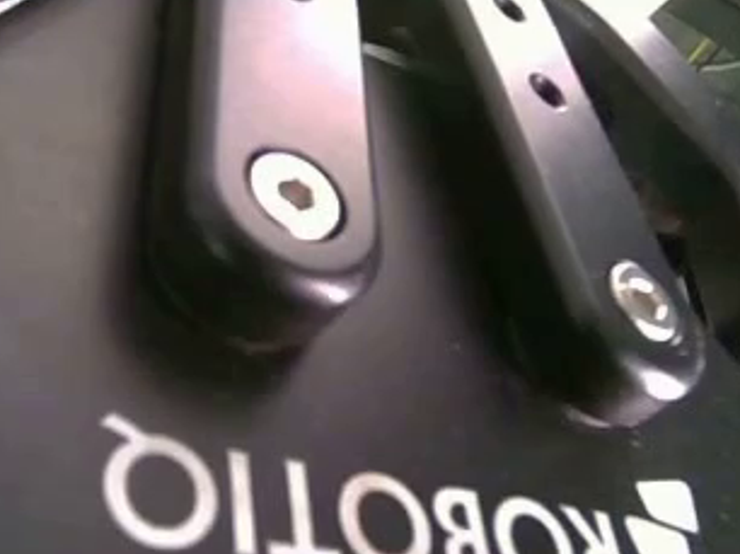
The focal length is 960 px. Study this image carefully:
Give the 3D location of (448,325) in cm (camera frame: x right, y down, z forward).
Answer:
(0.7, 0.4, 8.8)

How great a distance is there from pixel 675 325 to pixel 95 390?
54 mm

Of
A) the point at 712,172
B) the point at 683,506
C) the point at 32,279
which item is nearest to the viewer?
the point at 32,279

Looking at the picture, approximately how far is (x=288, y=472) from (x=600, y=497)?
0.030 metres

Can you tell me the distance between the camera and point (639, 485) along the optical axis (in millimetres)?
89

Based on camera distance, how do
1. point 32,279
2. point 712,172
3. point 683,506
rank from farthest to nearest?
point 712,172
point 683,506
point 32,279

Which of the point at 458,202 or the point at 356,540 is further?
the point at 458,202

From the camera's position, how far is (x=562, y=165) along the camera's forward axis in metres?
0.098

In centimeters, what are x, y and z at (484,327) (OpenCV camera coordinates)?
(1.0, 0.5, 9.1)

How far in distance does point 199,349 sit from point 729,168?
80 millimetres

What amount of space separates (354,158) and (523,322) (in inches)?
0.90

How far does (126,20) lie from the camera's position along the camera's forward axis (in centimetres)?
9.0

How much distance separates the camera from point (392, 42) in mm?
121

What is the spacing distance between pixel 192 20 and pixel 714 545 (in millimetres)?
66

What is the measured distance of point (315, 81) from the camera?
86 millimetres

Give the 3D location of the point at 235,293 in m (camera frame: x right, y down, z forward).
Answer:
(-0.010, 0.001, 0.071)

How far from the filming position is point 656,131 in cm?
12.8

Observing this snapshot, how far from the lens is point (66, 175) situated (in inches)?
2.96

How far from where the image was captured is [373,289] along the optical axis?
8.6 centimetres

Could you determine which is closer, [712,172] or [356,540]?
[356,540]

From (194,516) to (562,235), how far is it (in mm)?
45

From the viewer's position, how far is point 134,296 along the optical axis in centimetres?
7.1

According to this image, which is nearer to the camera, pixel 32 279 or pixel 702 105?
pixel 32 279
